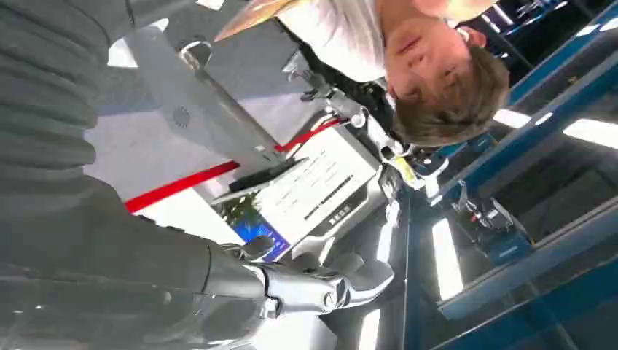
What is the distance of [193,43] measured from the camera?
1796 millimetres

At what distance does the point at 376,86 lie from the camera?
189.2 centimetres

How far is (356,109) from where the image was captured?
1791 mm

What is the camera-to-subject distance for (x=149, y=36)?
141.2 cm

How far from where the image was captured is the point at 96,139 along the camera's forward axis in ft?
5.97

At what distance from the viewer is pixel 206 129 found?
1.36 meters
